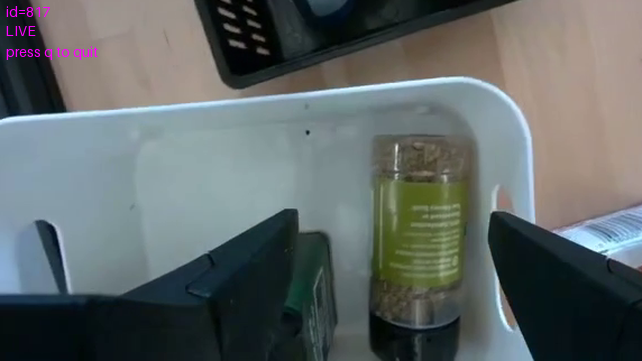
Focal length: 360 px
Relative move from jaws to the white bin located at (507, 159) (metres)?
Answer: right 0.045 m, up 0.010 m, forward 0.032 m
